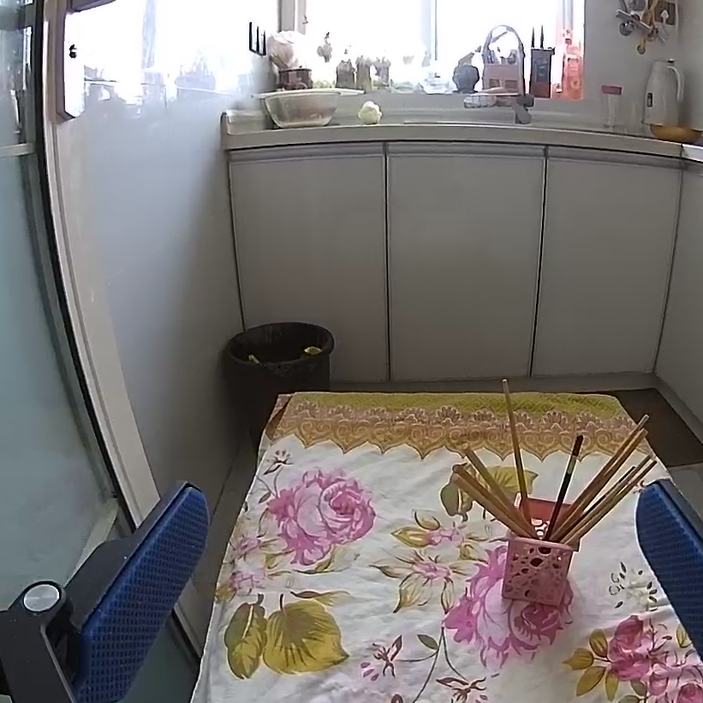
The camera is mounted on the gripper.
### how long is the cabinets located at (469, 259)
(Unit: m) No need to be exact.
Approx. 0.63 metres

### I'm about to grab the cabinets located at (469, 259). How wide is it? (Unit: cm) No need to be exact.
Approx. 40 centimetres

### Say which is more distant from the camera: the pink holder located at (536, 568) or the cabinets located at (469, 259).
The cabinets

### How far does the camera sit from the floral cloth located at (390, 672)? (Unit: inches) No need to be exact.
Approx. 18 inches

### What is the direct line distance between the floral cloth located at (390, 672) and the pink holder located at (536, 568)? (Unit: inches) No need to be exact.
Approx. 7 inches

